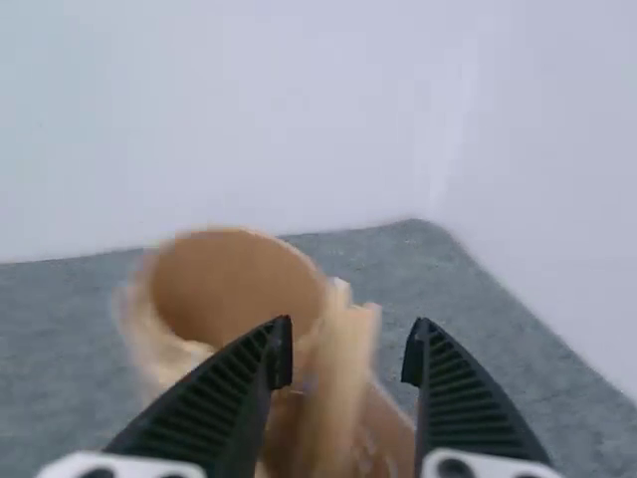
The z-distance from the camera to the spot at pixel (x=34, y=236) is seventeen inches.
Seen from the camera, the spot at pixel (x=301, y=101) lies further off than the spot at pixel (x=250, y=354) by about fourteen inches.
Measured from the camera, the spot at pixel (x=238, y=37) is sixteen inches away.
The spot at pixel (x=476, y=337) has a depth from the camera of eighteen inches.
